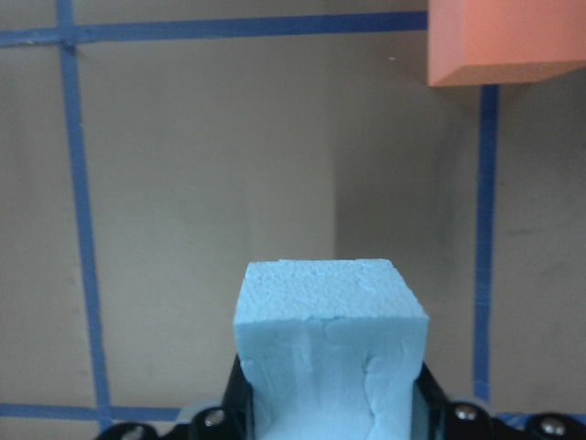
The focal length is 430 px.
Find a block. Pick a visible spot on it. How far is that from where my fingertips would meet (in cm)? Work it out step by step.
Where the fingertips would meet: at (326, 373), depth ≈ 16.0 cm
Block: at (330, 334), depth ≈ 12.3 cm
Forward = object depth − fingertip depth = 12.3 − 16.0 = -3.7 cm
Right of the fingertips ≈ -0.1 cm
Down from the fingertips ≈ -2.5 cm
Distance = √(forward² + right² + down²) = √((-3.7)² + (-0.1)² + (-2.5)²) = 4.5 cm
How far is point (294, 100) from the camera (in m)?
0.241
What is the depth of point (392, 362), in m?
0.124
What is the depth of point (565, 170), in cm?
23.5
